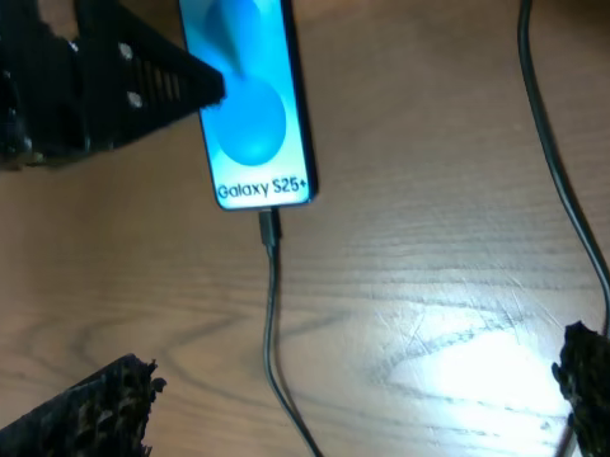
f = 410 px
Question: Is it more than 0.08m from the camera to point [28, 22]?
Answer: Yep.

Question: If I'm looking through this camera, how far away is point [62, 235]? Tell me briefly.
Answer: About 0.381m.

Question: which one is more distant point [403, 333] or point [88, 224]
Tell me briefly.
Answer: It's point [88, 224].

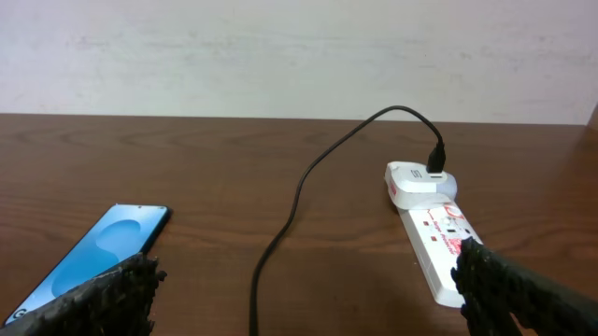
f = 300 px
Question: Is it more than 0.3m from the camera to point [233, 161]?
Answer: Yep.

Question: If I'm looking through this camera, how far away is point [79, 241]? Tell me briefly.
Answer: About 0.320m.

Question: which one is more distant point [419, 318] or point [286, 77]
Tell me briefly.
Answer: It's point [286, 77].

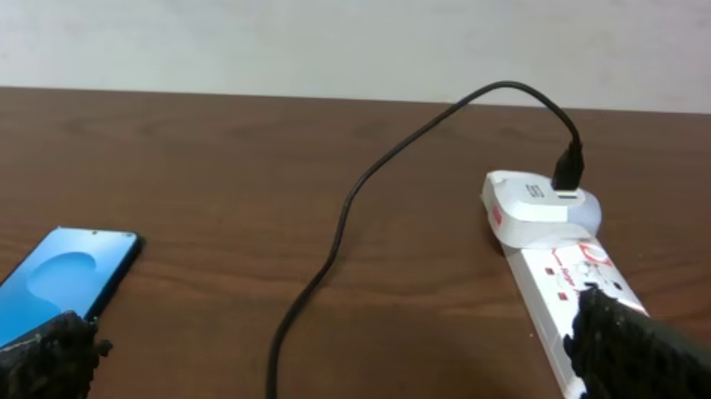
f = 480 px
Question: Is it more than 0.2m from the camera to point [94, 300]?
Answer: Yep.

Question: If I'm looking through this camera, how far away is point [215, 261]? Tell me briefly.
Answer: About 0.355m.

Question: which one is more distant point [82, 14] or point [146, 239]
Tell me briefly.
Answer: It's point [82, 14].

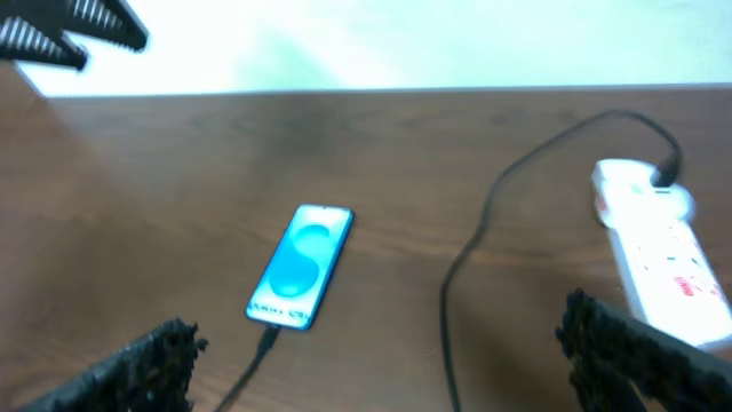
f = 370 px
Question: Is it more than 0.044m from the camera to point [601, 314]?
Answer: Yep.

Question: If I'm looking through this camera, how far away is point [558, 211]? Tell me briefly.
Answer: About 0.420m.

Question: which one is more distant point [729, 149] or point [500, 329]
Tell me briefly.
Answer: It's point [729, 149].

